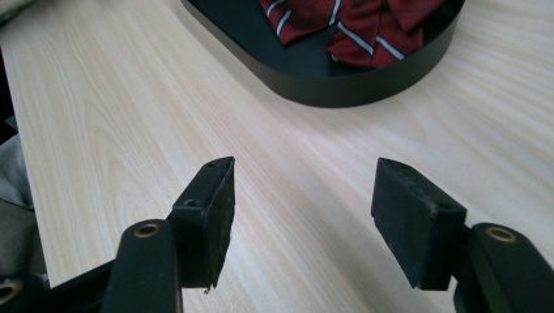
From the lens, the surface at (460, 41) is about 187 millimetres away.
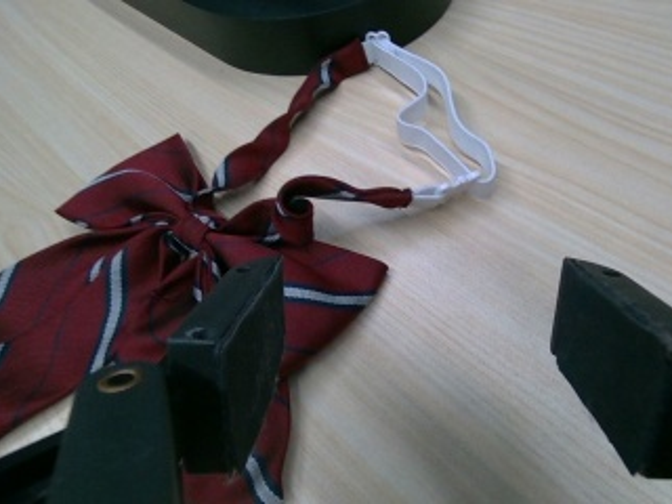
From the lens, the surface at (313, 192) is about 154 millimetres away.
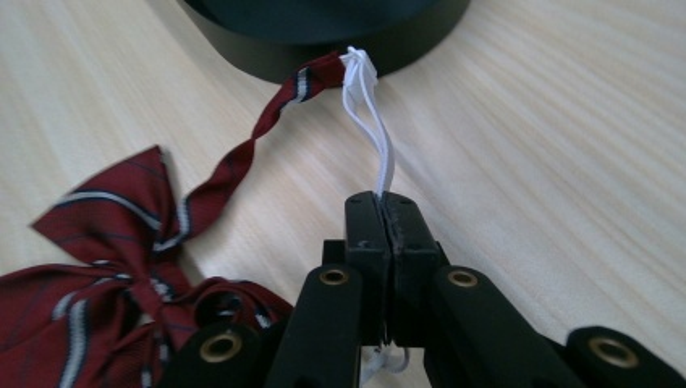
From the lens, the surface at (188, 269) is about 141 millimetres away.
